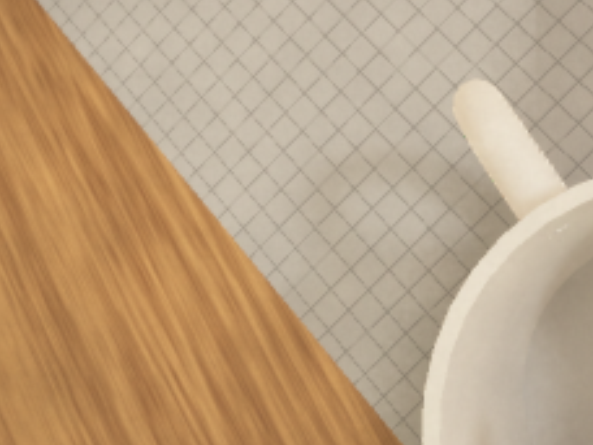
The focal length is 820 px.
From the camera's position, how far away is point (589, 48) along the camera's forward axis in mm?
208

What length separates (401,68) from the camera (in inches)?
9.06

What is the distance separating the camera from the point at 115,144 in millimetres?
269

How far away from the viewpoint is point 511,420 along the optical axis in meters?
0.184

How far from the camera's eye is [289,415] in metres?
0.234

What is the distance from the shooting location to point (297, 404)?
233mm

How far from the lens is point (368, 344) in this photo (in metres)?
0.225
